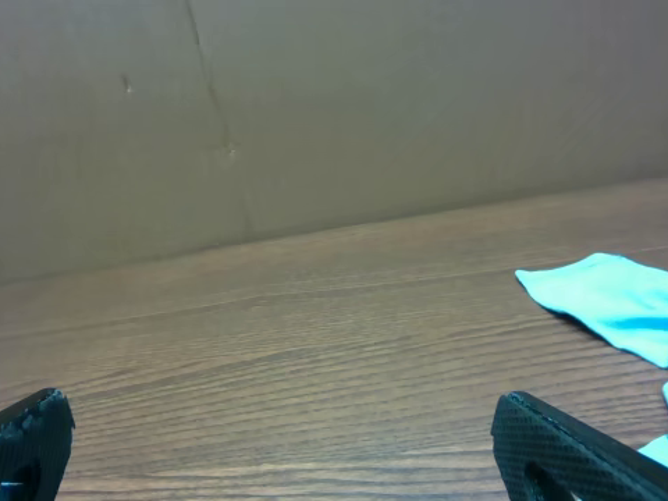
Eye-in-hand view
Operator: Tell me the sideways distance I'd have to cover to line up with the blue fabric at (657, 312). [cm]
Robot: Right 28.1 centimetres
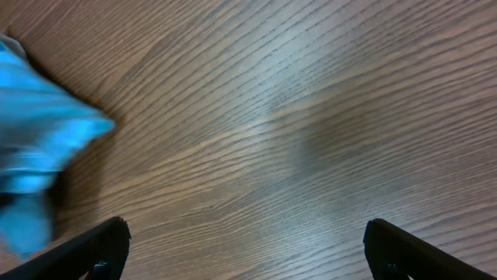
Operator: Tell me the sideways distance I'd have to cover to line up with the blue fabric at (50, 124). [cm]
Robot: Left 23.1 centimetres
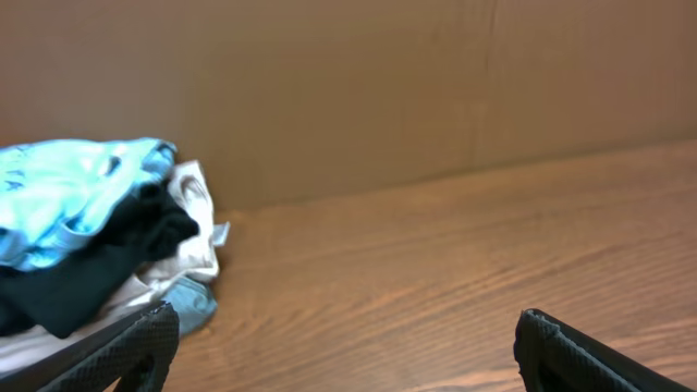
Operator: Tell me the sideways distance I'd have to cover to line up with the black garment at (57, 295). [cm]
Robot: Left 24.8 centimetres
